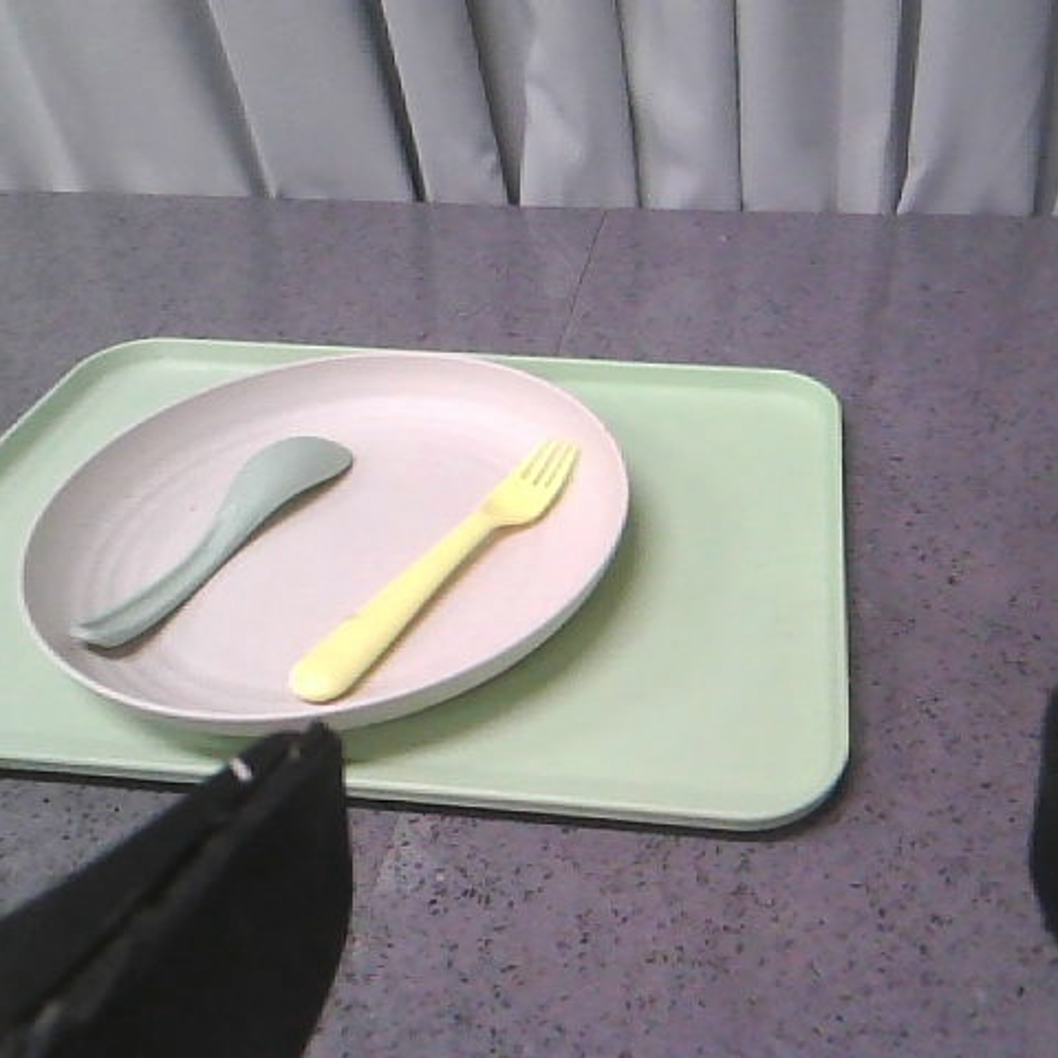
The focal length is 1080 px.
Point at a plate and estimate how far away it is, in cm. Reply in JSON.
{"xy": [433, 424], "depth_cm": 50.6}
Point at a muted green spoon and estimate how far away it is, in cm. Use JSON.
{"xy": [281, 472], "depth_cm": 46.3}
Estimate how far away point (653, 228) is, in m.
0.71
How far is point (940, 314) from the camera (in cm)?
61.2
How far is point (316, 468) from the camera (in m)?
0.47
